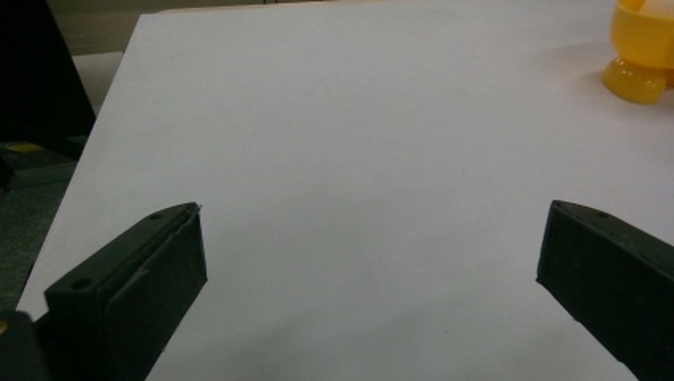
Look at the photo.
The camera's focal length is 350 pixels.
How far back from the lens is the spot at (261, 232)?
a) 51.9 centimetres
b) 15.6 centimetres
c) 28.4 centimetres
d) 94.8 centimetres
b

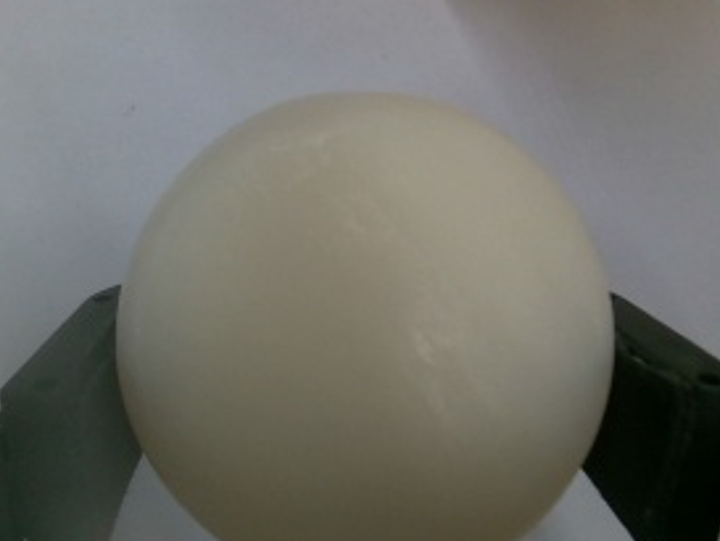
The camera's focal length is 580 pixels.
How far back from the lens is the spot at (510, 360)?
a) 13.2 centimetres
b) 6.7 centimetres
b

